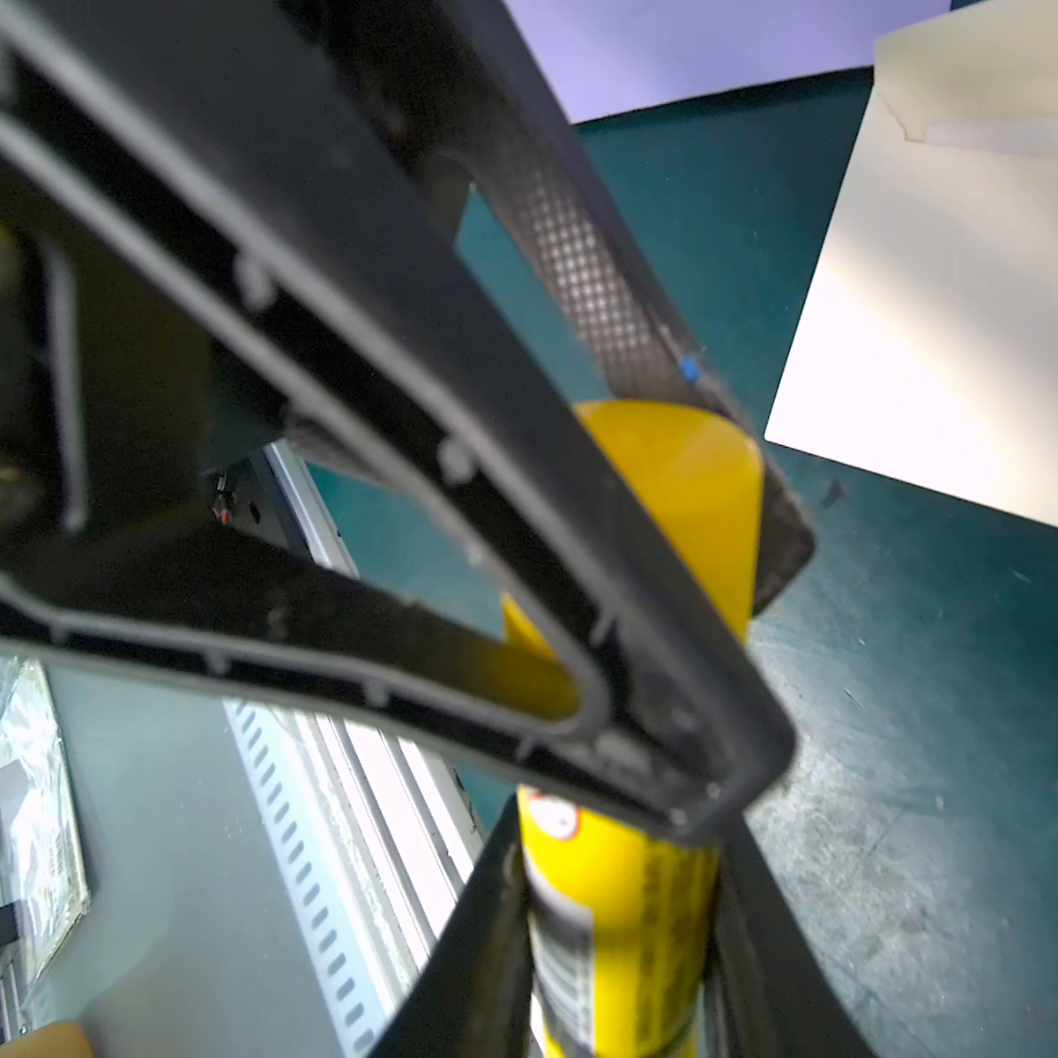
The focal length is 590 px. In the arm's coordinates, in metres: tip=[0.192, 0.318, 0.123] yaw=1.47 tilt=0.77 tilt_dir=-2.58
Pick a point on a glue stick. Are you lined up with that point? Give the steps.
Glue stick: pixel (623, 880)
Going straight down, the gripper lands at: (632, 837)
Error right in the picture: about 0.012 m
Error up in the picture: about 0.005 m, after correcting for the viewing angle (in raw pixels, the point is below the landing spot)
Picture right, in the arm's axes = (cos(yaw), sin(yaw)) = (cos(1.47), sin(1.47)) = (0.101, 0.995)
Picture up, in the arm's axes = (-sin(yaw), cos(yaw)) = (-0.995, 0.101)
Move = error right * picture right + error up * picture up = 0.012 * (0.101, 0.995) + 0.005 * (-0.995, 0.101) = (-0.004, 0.012) m
Target = tip + move = (0.192, 0.318) + (-0.004, 0.012) = (0.188, 0.330) m
Length of the move = sqrt((-0.004)^2 + 0.012^2) = 0.013 m
Lined up (within 0.02 m)? 0.013 < 0.02, so yes
